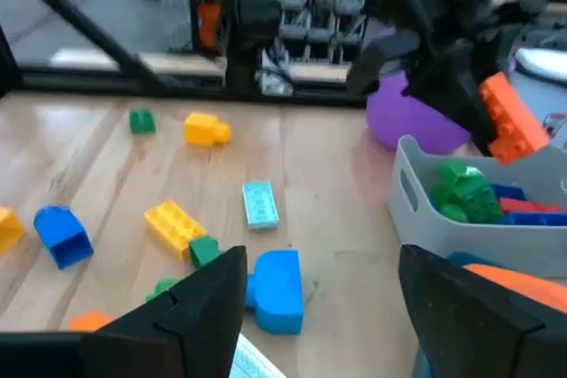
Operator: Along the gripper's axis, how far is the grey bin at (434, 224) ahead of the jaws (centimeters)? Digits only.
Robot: 17.6
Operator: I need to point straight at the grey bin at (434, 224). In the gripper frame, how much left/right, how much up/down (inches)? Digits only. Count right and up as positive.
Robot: [4.5, -2.8]
